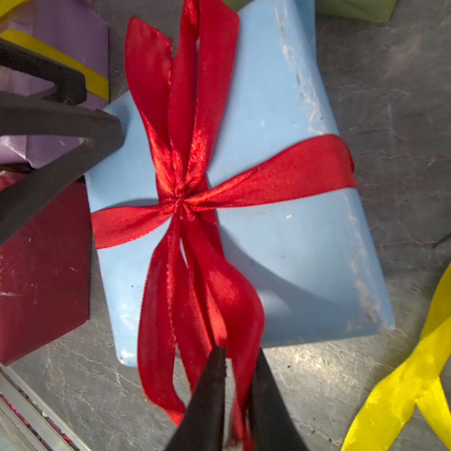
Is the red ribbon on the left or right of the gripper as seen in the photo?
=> Left, that's it.
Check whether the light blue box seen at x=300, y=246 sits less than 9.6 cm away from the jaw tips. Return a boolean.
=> True
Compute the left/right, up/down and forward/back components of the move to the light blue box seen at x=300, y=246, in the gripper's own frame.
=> Move 2.3 cm right, 4.0 cm up and 1.3 cm forward.
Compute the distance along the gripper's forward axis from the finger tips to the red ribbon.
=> It's 0.6 cm.
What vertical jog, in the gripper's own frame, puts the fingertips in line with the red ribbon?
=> The red ribbon is 1.9 cm up.
